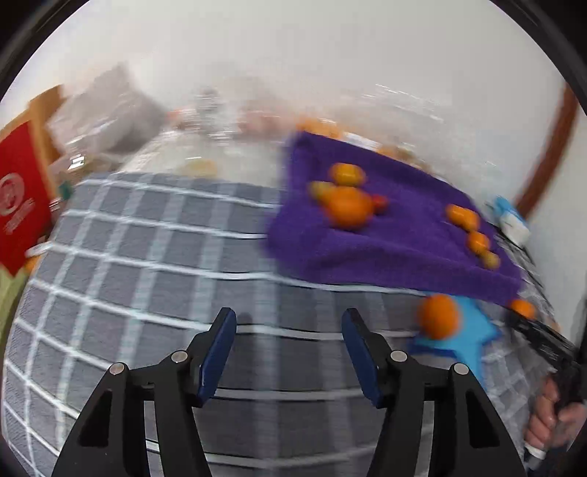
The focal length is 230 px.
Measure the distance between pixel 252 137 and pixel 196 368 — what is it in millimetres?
267

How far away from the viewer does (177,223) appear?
6.51 inches

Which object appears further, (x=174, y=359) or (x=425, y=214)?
(x=425, y=214)

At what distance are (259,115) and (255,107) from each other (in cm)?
1.8

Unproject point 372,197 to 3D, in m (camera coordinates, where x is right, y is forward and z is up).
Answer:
(0.088, 0.225, 0.061)

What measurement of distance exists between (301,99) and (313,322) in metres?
0.41

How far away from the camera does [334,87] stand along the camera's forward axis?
341 mm

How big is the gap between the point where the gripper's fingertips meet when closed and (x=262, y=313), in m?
0.02

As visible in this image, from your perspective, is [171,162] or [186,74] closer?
[171,162]

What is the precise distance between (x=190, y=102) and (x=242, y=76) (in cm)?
19.1

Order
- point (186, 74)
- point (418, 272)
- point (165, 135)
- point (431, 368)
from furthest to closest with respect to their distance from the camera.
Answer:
point (186, 74) → point (165, 135) → point (418, 272) → point (431, 368)

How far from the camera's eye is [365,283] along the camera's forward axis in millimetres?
167

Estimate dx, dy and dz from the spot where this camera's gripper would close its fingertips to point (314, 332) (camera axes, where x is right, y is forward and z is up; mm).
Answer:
(16, 5, -14)

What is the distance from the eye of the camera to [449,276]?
16.3cm

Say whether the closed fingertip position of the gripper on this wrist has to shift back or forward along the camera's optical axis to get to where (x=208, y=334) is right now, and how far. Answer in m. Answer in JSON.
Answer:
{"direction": "back", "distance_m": 0.042}

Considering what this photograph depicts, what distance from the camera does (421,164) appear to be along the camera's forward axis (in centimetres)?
32.8

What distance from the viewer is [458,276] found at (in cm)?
16.4

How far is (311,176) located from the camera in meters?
0.21

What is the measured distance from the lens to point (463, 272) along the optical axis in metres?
0.16

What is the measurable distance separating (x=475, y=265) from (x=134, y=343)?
1.186ft

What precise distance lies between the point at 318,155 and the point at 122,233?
243 mm

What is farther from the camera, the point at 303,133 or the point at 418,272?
the point at 303,133

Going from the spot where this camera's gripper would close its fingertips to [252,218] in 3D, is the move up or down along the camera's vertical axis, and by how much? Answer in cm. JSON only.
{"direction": "up", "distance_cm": 6.6}

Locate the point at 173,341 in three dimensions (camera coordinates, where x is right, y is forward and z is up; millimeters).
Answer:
(-67, 112, -50)

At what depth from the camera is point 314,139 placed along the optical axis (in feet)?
0.90

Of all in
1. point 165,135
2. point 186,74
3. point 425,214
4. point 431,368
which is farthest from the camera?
point 186,74

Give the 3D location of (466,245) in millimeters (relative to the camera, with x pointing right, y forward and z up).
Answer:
(248, 247, 13)
